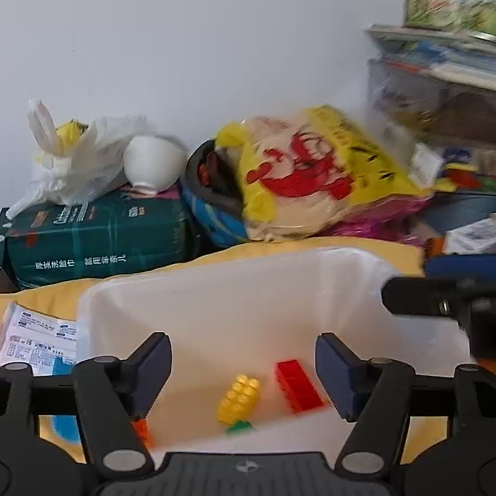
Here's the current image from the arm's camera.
[INFO] more remote of the green box at (97, 238) and the white plastic bin at (222, 293): the green box
[INFO] gripper opening for the white bowl at (154, 163): 9.4 centimeters
[INFO] farther one between the yellow brick at (239, 399) and the yellow printed bag at (313, 173): the yellow printed bag
[INFO] farther object (the white plastic bag at (75, 157) | the red brick at (298, 385)): the white plastic bag
